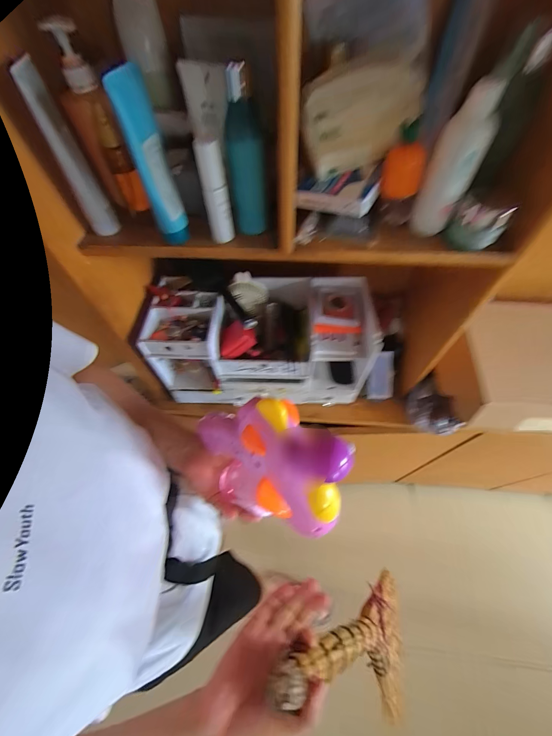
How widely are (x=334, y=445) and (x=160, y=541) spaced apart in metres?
0.205

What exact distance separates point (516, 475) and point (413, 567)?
47.8 cm

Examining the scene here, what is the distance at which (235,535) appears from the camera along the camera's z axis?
117.5cm

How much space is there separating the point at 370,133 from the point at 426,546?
4.139 feet

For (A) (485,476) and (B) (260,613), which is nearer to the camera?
(B) (260,613)

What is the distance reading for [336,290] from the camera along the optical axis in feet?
2.028

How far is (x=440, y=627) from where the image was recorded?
3.381ft

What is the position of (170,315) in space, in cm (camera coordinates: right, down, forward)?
(-21.5, -10.7, 57.8)

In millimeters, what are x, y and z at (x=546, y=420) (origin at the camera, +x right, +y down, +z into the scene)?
(581, 113, 621)

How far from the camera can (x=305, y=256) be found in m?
0.402

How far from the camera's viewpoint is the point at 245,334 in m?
0.575

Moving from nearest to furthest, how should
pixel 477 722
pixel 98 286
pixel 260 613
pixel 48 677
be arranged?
pixel 48 677 → pixel 260 613 → pixel 98 286 → pixel 477 722

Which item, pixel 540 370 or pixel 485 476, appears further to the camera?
pixel 485 476

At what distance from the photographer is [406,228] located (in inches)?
15.96

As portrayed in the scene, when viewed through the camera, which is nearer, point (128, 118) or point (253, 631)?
point (128, 118)

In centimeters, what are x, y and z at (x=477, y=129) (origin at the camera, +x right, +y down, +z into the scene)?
(21.7, -25.9, 30.9)

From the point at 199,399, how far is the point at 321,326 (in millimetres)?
330

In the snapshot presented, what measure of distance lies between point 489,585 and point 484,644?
19.5cm

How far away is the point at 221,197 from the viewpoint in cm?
35.1

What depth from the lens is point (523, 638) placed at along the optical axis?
3.275 ft

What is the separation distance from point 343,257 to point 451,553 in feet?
3.867

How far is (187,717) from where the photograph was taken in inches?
10.59

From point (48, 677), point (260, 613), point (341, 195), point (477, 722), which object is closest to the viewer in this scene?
point (48, 677)
